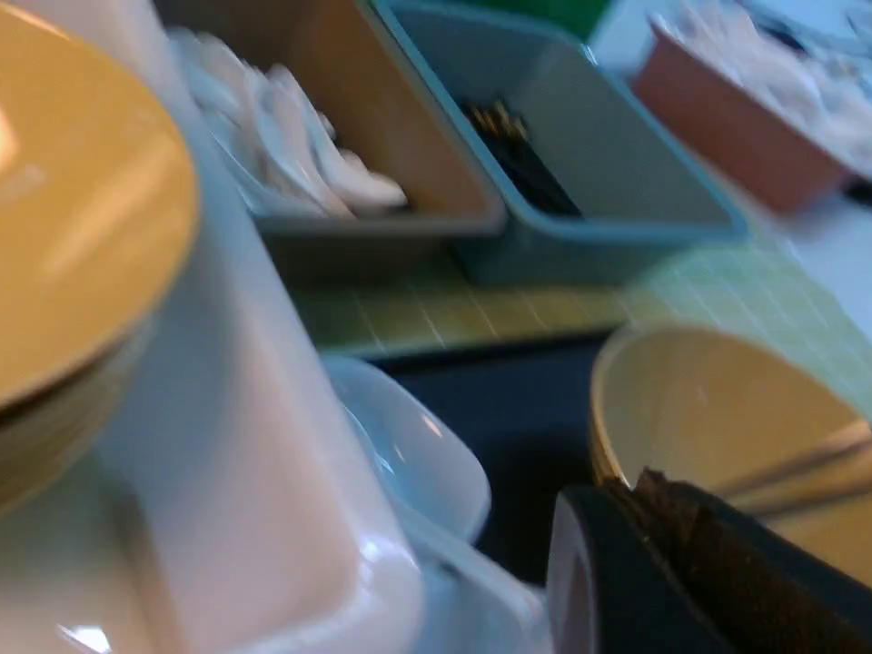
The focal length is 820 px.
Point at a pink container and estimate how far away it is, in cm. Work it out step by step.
Location: (729, 128)
Edge pixels: (644, 66), (821, 196)
Size in the image = √((821 - 644)² + (196 - 66)²) = 220 px
True size ≈ 23.4 cm
Distance from the camera = focal length · true size / size in the image = 820 · 23.4 / 220 = 87.2 cm
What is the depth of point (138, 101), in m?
0.29
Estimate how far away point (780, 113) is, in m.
0.85
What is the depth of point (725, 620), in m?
0.09
